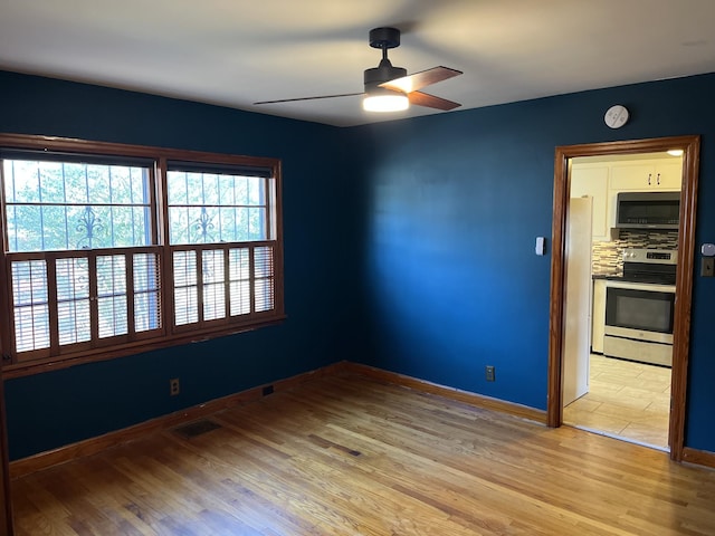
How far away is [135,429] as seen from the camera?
12.3 feet

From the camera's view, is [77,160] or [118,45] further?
[77,160]

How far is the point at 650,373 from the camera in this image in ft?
17.2

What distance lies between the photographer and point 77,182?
342 cm

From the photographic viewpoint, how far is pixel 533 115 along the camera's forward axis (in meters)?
3.90

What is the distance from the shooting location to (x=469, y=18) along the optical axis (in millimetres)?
2244

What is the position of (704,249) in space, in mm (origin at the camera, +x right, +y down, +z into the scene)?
(2104, -112, 3211)

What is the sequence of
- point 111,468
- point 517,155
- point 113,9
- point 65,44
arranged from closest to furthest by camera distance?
point 113,9
point 65,44
point 111,468
point 517,155

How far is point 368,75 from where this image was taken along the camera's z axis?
8.00ft

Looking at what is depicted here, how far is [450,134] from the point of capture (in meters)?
4.37

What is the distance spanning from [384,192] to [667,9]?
2957 millimetres

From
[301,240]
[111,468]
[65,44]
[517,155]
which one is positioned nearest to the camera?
[65,44]

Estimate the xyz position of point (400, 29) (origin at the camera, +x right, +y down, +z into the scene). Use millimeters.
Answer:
(193, -1068, 2371)

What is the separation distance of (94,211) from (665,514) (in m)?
3.83

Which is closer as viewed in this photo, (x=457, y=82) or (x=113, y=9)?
(x=113, y=9)

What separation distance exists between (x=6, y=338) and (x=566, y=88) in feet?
12.7

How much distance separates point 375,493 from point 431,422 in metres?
1.12

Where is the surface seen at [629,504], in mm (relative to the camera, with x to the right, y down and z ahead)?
(1485, 1290, 2891)

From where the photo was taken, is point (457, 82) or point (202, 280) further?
point (202, 280)

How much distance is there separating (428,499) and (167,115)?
3087 millimetres

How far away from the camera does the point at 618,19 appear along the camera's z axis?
2268 mm

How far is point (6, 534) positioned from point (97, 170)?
225 cm

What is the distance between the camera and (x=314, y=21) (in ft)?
7.52
